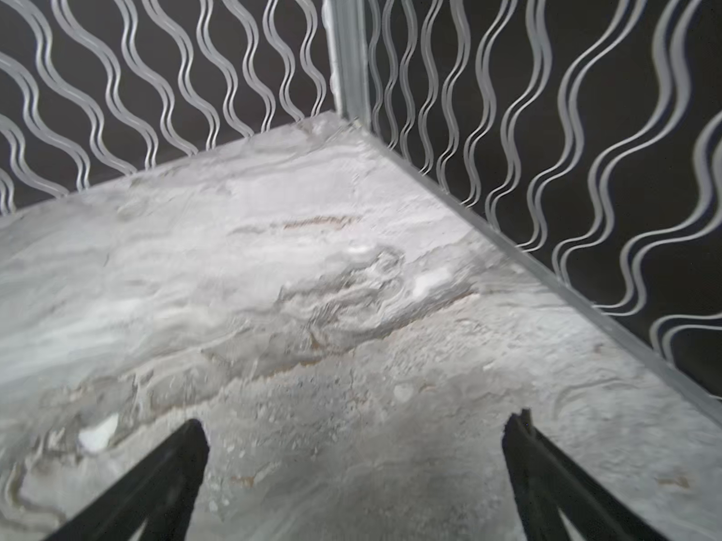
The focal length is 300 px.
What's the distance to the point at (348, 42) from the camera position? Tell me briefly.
Somewhere near 0.415 m.
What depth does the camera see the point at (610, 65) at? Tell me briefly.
Approximately 0.176 m.
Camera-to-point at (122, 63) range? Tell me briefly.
0.336 m.
